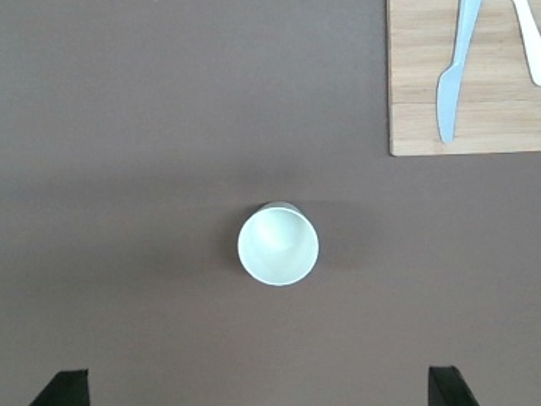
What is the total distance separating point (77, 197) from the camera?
24.75 inches

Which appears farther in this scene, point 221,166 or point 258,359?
point 258,359

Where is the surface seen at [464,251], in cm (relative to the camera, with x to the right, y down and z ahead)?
(21.5, 5.3, 62.9)

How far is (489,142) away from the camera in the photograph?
1.955 feet

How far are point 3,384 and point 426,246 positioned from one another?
0.500m

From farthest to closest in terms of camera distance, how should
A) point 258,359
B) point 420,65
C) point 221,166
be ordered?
point 258,359, point 221,166, point 420,65

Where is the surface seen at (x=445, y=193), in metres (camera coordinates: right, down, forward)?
(0.191, -0.011, 0.617)

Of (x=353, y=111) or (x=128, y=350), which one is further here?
(x=128, y=350)

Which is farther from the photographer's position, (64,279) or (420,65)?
(64,279)

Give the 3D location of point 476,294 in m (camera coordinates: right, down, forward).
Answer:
(0.231, 0.102, 0.638)

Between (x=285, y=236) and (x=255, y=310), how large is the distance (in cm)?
10.1

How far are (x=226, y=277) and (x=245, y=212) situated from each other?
77 millimetres

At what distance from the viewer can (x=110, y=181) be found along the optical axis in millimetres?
624

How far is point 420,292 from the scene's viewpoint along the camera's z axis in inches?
25.18

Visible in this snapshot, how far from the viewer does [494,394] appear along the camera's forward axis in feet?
2.169

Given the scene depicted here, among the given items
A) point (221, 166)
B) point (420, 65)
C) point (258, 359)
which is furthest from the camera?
point (258, 359)

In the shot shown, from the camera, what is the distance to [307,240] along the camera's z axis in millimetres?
574

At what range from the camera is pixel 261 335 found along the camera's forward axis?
2.146ft

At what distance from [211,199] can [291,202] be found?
3.40 inches

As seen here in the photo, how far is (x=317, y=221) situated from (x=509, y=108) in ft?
0.773

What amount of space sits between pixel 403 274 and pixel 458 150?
0.150 metres

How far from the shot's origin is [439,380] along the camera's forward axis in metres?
0.143

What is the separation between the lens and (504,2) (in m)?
0.568
